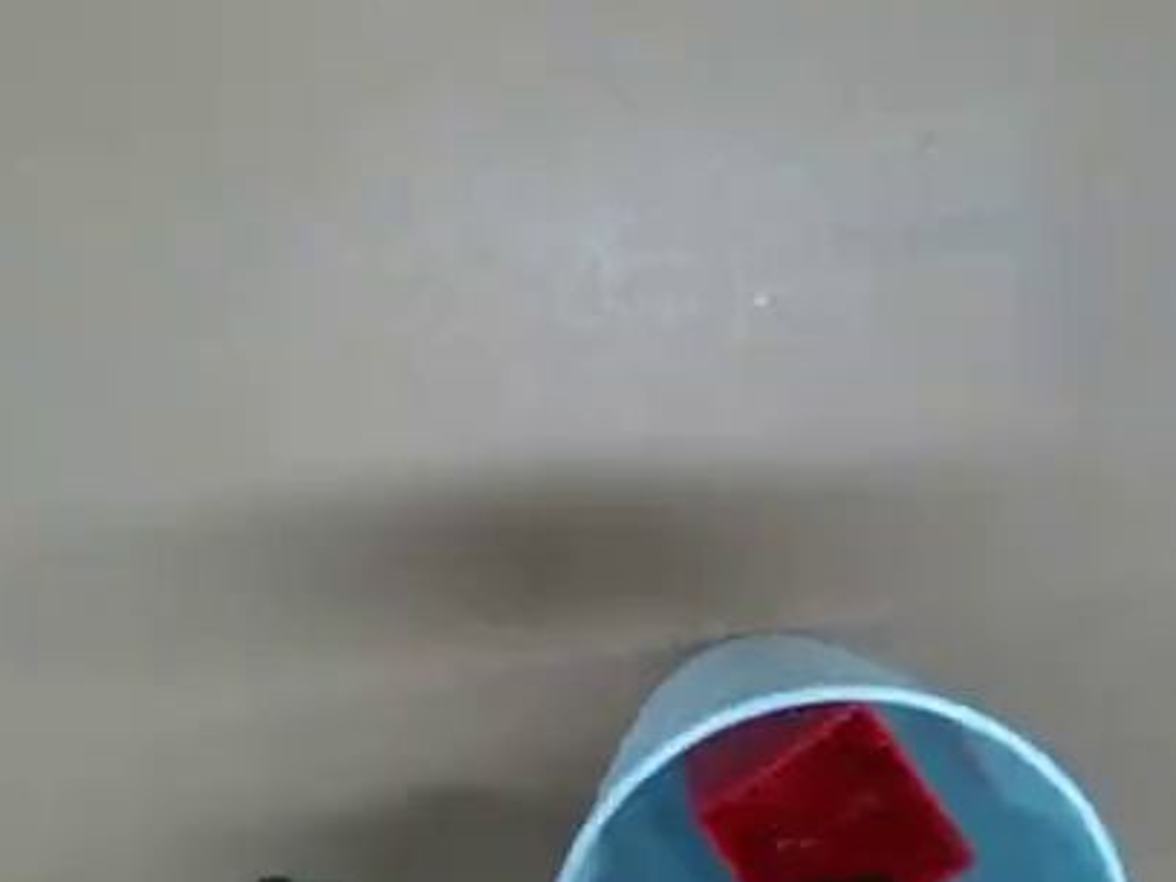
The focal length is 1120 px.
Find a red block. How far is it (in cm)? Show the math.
Position in the image: (807, 793)
Endpoints: (736, 875), (907, 756)
Span in pixels = sqrt((907 - 736)^2 + (875 - 756)^2) = 208 px
True span ≈ 3.1 cm
Distance from the camera = focal length * true span / span in pixels = 1120 * 3.1 / 208 = 16.7 cm
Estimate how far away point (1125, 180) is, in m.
0.210
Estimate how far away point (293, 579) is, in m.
0.217
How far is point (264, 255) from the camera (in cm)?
20.9
